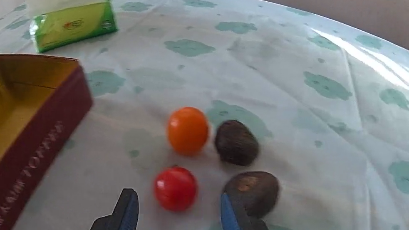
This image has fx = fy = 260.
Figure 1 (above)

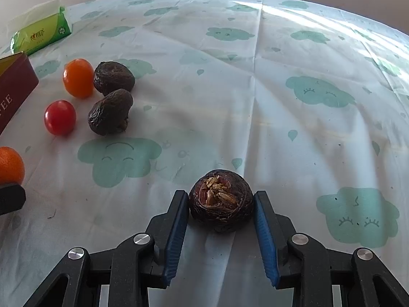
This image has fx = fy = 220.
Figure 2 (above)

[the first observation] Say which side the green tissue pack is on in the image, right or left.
left

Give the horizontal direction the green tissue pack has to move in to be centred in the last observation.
right

